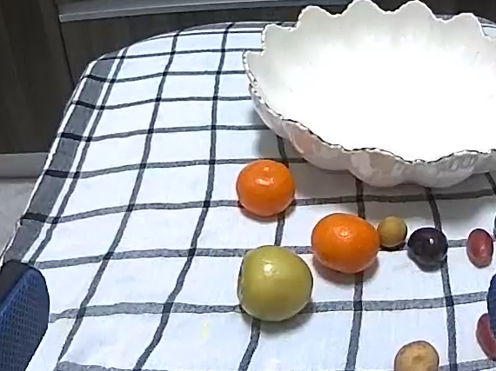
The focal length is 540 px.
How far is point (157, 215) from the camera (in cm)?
40.6
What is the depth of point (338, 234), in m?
0.339
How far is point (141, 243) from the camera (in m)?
0.381
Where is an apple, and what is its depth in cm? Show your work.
Pixel: (275, 282)
Edge pixels: (238, 280), (312, 288)
Apparent size = sqrt((312 - 238)^2 + (288 - 280)^2) = 74 px
Physical size: about 4.5 cm
Depth = focal length * physical size / apparent size = 540 * 4.5 / 74 = 32.8 cm
